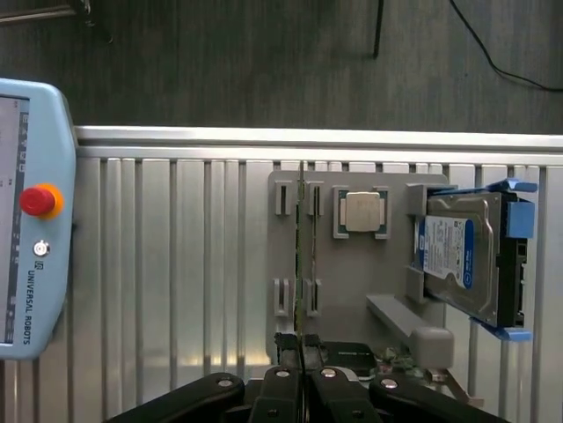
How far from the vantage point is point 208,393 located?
0.305 ft

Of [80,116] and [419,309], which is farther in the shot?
[80,116]

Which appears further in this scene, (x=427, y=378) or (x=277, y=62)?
(x=277, y=62)

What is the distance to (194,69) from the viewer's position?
1.21 m

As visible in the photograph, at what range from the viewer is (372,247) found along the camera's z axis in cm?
39.8

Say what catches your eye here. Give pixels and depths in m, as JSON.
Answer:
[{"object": "teach pendant", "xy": [32, 221], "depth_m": 0.362}, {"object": "square processor", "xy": [363, 212], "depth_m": 0.384}, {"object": "ram", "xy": [301, 256], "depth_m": 0.392}, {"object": "grey holder", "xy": [352, 291], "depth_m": 0.400}, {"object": "hard drive", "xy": [462, 256], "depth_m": 0.297}, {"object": "slatted metal table", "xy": [175, 265], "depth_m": 0.400}]

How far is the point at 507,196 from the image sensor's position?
0.25 metres

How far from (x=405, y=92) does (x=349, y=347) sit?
1127mm

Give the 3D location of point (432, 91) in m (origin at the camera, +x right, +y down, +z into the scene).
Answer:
(0.554, -0.454, 1.257)

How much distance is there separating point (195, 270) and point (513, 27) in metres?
1.51

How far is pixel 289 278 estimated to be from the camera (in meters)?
0.40

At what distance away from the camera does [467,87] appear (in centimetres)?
126.5

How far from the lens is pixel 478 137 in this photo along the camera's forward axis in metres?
0.41

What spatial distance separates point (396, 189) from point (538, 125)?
1.25m

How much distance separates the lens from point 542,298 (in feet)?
1.36

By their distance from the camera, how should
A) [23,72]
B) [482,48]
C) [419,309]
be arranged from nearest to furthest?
[419,309] < [23,72] < [482,48]

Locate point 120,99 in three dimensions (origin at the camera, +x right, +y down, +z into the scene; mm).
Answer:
(-556, -405, 1197)

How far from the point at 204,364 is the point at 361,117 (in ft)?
3.48
